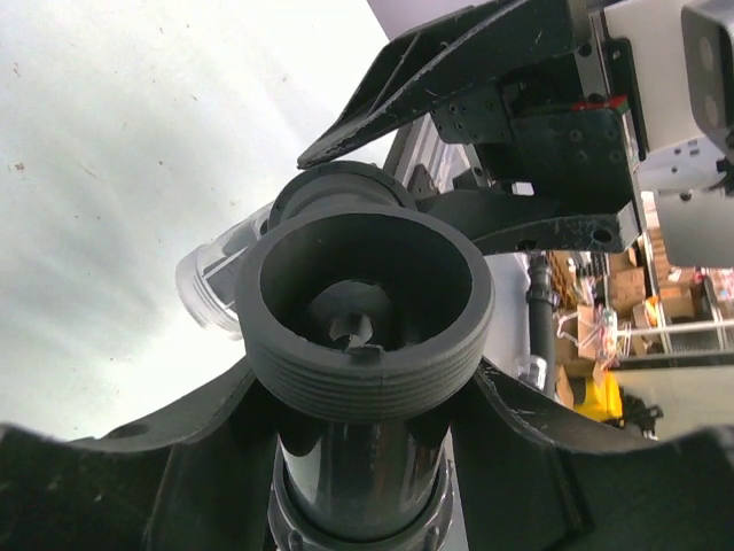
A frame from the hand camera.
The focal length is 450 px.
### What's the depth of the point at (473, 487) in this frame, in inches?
4.1

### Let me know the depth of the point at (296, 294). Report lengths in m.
0.119

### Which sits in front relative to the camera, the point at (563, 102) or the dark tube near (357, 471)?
dark tube near (357, 471)

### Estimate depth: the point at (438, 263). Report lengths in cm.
11.3

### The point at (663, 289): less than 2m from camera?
No.

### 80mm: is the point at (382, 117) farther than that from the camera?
Yes.

